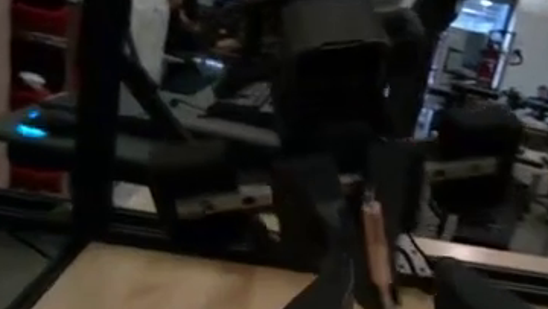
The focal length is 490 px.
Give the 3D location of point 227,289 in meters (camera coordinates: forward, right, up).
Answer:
(0.574, -0.052, -0.157)

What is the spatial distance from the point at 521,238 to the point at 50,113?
10.731 ft

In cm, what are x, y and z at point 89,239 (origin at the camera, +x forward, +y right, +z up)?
(63.6, -22.4, -10.6)

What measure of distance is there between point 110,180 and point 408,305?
39.8cm

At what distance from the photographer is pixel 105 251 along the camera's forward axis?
62.0 cm

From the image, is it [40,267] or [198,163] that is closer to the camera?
[198,163]

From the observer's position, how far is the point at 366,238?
0.199 metres

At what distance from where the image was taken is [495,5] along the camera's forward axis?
5.163 m

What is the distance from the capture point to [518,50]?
16.669 feet

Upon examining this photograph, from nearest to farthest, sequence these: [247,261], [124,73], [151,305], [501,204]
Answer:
[501,204]
[151,305]
[124,73]
[247,261]

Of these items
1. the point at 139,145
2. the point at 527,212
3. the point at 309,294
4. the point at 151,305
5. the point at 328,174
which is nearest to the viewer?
the point at 309,294

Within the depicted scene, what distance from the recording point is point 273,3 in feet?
0.946

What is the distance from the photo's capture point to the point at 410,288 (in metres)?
0.642

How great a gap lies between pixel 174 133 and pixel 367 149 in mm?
400

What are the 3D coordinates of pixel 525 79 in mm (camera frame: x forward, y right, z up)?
(5077, 2716, 817)

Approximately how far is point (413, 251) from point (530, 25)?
5.261 m

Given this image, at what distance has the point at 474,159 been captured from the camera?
25.3 cm

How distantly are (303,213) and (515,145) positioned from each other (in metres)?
0.120

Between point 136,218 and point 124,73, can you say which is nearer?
point 124,73

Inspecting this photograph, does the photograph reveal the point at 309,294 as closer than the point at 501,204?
Yes

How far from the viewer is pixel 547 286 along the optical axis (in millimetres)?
677

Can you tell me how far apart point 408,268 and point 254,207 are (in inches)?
18.09

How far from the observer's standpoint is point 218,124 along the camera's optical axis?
0.989 m
